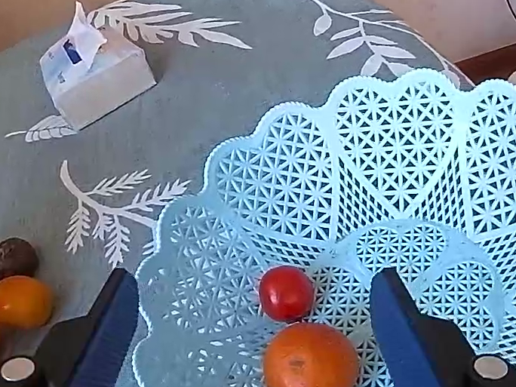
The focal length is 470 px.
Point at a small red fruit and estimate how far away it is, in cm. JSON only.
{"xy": [286, 291], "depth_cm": 20.8}
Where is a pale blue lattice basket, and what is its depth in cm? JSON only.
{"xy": [479, 192], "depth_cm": 21.6}
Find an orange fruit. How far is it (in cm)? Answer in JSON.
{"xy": [311, 366], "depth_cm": 16.7}
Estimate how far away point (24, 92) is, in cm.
50.7
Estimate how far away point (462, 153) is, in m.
0.224
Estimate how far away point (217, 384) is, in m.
0.181
